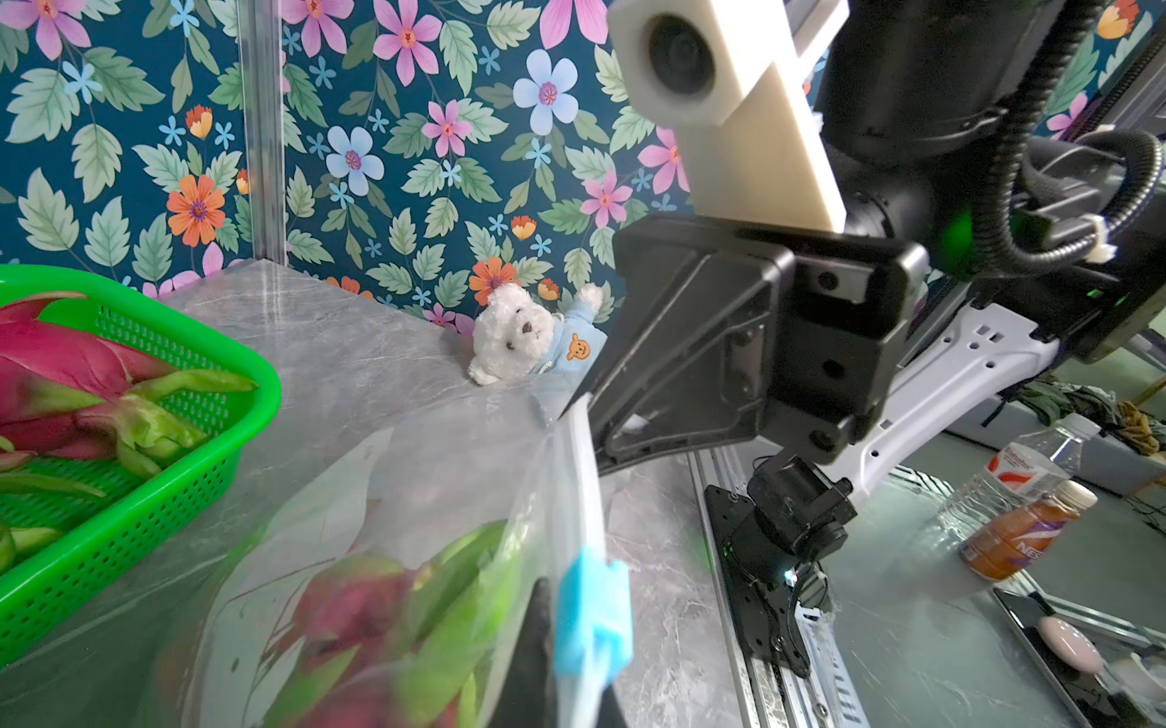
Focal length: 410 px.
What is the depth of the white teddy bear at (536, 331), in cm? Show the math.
Physical span ≈ 17.8 cm
Edges: (473, 336), (595, 327)
Span in the image = √((595 - 473)² + (336 - 327)²) = 122 px
Depth = focal length × physical span / span in the image = 410 × 17.8 / 122 = 59.8 cm
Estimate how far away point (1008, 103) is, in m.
0.143
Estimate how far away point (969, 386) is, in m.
0.334
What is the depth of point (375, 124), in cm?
58.8
